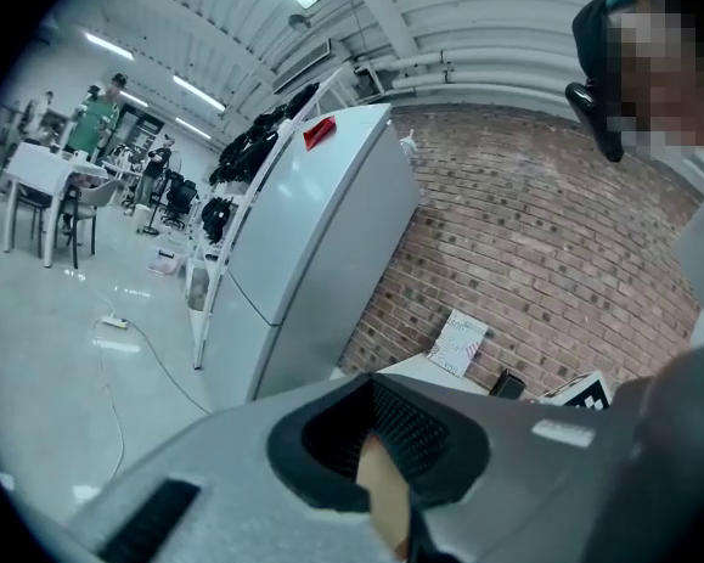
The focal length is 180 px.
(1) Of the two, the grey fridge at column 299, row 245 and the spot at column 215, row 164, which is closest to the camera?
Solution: The grey fridge at column 299, row 245 is nearer.
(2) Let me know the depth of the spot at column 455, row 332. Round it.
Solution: Somewhere near 72cm.
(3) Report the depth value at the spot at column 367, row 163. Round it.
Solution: It's roughly 57cm from the lens.
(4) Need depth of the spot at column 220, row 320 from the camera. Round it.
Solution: Its depth is about 77cm.
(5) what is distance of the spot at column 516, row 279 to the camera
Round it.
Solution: That's 66cm.
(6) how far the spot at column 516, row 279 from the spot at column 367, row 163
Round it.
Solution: About 81cm, straight-line.
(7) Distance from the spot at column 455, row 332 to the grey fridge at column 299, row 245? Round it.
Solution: It's about 72cm.
